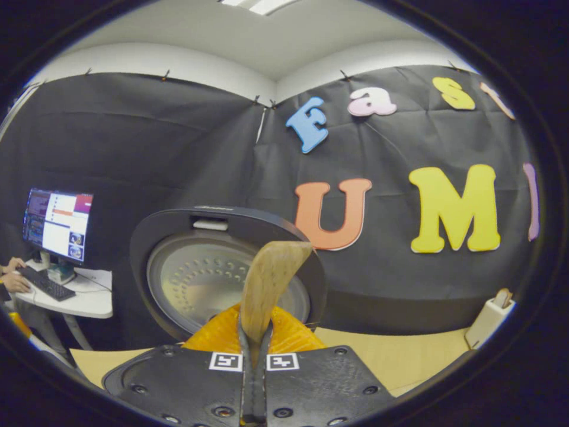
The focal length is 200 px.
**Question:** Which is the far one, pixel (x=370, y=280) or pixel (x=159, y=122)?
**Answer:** pixel (x=159, y=122)

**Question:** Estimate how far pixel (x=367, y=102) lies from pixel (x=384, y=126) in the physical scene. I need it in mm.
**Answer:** 194 mm

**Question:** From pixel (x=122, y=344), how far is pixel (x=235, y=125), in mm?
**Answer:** 1696 mm

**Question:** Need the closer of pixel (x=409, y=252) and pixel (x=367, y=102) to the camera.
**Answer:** pixel (x=409, y=252)

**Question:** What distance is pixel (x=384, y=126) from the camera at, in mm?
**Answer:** 665 mm

